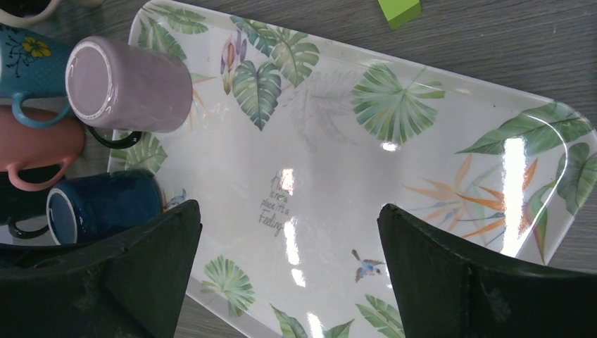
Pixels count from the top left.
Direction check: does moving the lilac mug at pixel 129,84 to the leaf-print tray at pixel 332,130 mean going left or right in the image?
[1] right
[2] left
1
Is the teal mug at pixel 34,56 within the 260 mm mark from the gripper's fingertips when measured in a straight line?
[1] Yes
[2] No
2
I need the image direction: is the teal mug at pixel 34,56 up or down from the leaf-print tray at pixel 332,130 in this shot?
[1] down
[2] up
2
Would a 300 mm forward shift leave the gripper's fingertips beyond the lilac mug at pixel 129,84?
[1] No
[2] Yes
2
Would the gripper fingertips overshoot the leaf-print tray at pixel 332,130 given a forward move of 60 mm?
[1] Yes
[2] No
2
